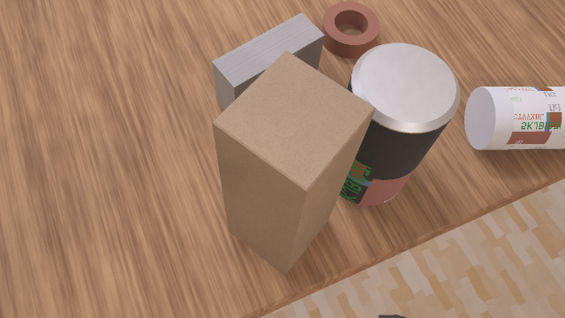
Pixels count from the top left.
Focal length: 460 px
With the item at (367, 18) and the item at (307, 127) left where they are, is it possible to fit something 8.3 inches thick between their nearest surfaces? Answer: Nope
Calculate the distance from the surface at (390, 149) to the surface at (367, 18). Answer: 7.9 inches
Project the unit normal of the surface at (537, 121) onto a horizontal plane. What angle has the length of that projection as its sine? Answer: 38°
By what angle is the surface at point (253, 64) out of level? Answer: 0°
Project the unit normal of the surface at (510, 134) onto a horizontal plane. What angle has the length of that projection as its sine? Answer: 62°
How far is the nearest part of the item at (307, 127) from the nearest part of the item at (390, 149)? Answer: 0.8 inches
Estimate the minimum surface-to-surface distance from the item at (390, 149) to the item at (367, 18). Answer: 3.3 inches
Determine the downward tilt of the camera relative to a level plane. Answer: 63°
